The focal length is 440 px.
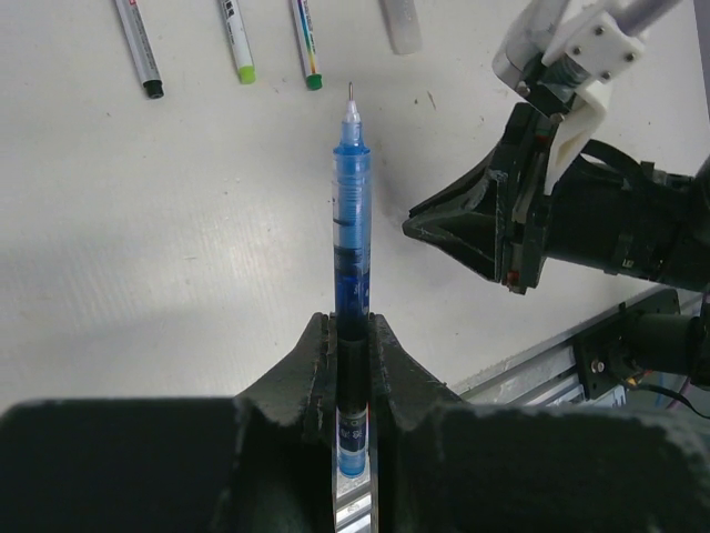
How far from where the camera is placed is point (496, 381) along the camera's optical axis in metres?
0.387

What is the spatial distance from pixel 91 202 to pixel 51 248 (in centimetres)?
3.1

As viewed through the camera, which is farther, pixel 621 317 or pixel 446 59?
pixel 621 317

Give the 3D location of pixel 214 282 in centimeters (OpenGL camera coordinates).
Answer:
(-8.7, -0.7, -26.8)

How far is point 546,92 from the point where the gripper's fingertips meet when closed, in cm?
12.3

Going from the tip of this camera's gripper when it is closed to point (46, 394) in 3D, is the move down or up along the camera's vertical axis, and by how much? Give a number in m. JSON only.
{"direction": "down", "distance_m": 0.047}

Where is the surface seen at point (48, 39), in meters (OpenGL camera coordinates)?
(-0.163, 0.123, -0.228)

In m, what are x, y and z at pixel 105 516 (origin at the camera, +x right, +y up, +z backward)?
(-0.017, -0.016, -0.029)

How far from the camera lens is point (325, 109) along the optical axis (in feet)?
1.007

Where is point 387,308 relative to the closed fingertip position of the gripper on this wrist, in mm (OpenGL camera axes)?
(24, -10, -179)

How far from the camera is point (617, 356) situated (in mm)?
461

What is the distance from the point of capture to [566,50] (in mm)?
155

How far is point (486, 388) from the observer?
1.249 feet

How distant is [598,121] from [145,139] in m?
0.234

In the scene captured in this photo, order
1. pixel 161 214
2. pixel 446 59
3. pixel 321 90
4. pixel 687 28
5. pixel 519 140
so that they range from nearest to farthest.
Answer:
pixel 519 140 → pixel 161 214 → pixel 321 90 → pixel 446 59 → pixel 687 28

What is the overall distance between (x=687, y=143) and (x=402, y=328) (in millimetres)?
498

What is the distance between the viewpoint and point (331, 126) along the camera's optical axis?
309mm

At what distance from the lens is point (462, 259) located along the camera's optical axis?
0.302 meters

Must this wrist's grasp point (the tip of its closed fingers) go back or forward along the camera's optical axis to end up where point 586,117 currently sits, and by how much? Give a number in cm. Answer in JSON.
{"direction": "forward", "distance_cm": 3.1}

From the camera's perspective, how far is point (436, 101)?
0.356 metres

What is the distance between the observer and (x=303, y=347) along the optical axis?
0.109m

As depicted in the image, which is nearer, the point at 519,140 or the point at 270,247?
the point at 519,140

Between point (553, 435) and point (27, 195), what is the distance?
0.270 metres

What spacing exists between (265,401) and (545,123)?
0.205 meters

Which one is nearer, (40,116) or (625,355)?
(40,116)

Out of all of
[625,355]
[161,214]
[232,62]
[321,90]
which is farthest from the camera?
[625,355]
